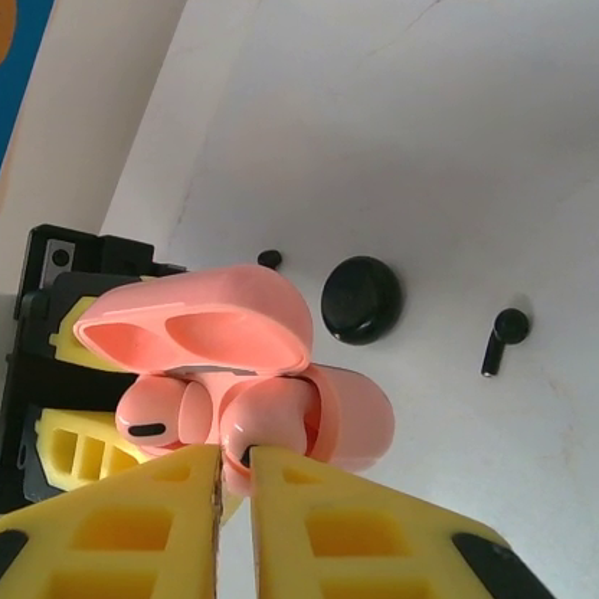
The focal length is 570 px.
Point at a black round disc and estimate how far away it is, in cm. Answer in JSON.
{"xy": [362, 295], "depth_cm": 30.0}
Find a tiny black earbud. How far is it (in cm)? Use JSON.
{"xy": [511, 324], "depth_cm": 23.9}
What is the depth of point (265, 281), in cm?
10.2
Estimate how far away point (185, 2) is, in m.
0.727
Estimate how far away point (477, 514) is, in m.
0.242
